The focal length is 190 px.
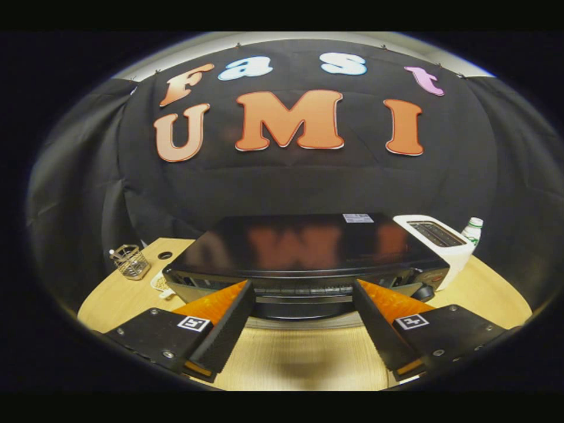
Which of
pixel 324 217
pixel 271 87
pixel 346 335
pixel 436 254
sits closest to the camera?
pixel 436 254

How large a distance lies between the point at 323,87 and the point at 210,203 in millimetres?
649

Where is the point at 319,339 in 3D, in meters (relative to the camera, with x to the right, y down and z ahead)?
(0.056, 0.248, 0.250)

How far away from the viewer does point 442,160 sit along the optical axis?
516mm

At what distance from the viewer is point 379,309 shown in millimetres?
89

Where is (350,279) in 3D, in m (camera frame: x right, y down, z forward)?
(0.069, 0.080, 0.176)

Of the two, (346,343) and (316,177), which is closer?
(346,343)

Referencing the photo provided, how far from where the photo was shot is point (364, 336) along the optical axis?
9.30 inches

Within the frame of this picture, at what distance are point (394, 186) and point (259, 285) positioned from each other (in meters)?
0.614

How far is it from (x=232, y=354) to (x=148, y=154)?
95.5 cm

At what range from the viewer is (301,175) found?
0.639m

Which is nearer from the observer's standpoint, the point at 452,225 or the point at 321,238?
the point at 321,238

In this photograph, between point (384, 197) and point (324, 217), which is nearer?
point (324, 217)

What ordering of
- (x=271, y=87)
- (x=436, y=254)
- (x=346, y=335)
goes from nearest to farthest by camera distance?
(x=436, y=254) → (x=346, y=335) → (x=271, y=87)

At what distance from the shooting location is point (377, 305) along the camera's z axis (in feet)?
0.311

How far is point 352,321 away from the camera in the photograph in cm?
25.4

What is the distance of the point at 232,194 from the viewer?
2.323 feet

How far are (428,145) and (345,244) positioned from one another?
615mm

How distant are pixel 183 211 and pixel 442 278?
0.902 meters

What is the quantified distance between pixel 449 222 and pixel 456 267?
0.517 metres

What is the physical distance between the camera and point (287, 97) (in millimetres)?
541

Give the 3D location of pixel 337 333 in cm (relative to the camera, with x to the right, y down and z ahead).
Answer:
(8.9, 24.3, 25.7)

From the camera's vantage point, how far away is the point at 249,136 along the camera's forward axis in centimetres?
61.5
